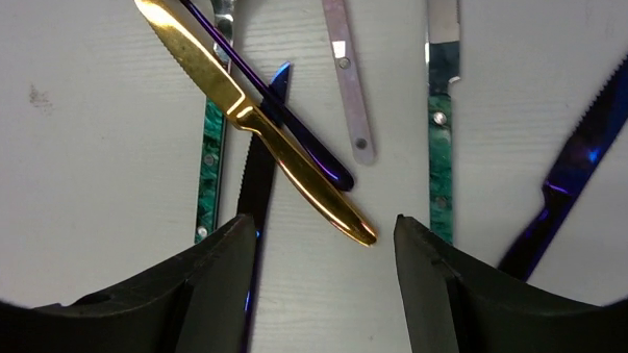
### During a right-to-left gripper sweep in the camera's view, is the blue serrated knife near (586, 149) reached before or after the gripper's present spot?
Before

### Setting something down next to the teal-handled knife near (441, 127) but not between the blue serrated knife near (586, 149) and the teal-handled knife near (441, 127), which side of the teal-handled knife near (441, 127) should it go, left or right?
Left

### In an unaltered print of this photo, which half, left or right, should you tell a friend to check for the teal-handled knife near (441, 127)?
Right

